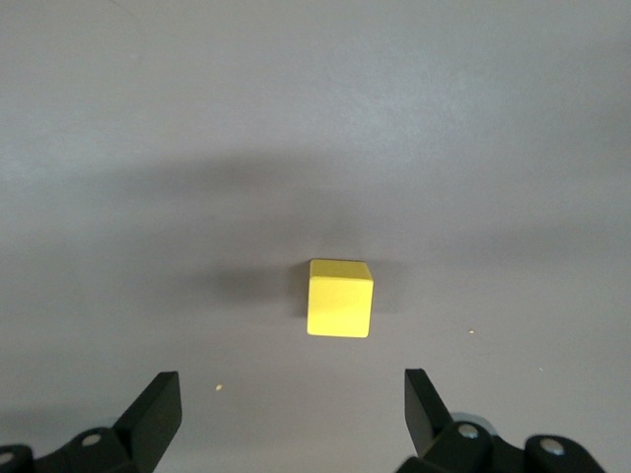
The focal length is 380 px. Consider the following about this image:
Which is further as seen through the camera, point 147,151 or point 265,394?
point 265,394

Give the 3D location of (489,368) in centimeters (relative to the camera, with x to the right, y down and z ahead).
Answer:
(16.7, 12.6, 36.8)

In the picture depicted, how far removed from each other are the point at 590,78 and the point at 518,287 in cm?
18.3

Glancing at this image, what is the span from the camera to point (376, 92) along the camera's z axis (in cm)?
30.8

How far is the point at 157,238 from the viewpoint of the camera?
0.34 m

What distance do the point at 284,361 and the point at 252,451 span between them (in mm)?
112

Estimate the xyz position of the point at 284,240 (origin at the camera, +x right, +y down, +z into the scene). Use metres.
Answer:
(-0.030, 0.003, 0.339)

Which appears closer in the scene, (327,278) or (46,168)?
(327,278)

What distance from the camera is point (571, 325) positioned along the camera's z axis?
1.171 ft

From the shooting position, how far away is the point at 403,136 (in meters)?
0.32

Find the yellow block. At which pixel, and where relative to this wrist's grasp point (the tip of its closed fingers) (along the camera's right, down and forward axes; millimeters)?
(340, 299), offset (29, -11, 140)

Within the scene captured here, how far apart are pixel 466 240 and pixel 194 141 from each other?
25.0 cm

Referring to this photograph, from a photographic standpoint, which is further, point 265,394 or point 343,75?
point 265,394

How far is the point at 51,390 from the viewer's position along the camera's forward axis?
1.230ft

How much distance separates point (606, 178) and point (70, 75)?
455 mm

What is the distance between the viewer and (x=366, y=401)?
378 mm

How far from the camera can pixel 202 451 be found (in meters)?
0.39

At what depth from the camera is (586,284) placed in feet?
1.14
